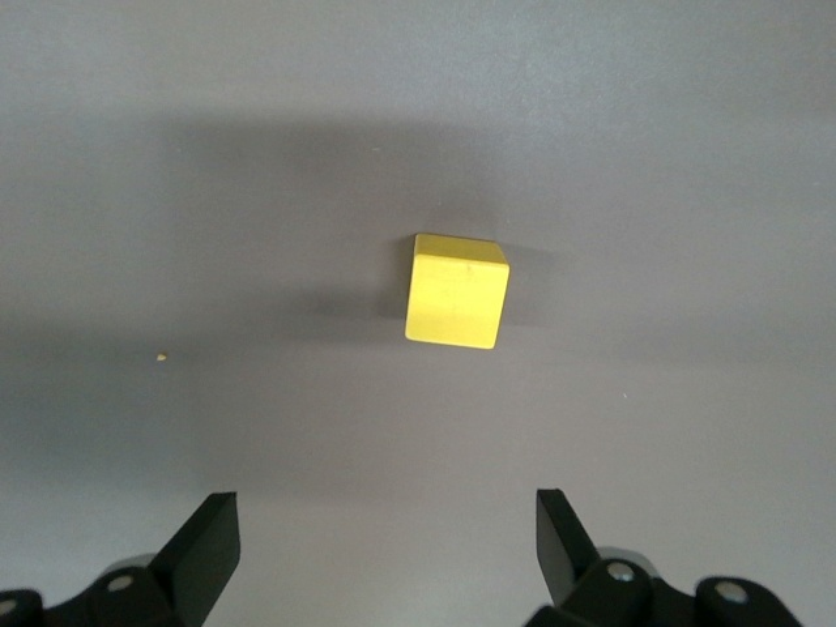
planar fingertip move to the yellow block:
3.2 cm to the right; 6.9 cm up
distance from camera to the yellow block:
25.9 cm
